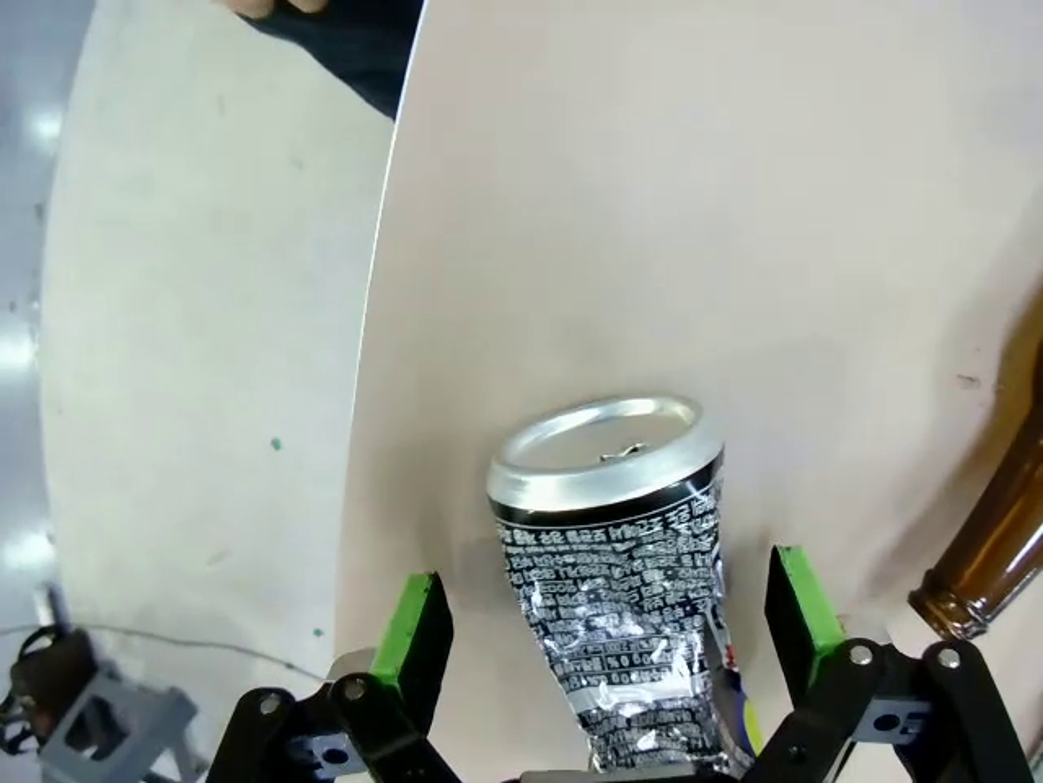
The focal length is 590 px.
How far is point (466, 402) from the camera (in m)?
0.146
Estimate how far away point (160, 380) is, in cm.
102.8
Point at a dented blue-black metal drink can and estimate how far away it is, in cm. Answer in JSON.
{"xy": [607, 488], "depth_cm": 10.3}
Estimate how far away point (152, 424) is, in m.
1.052
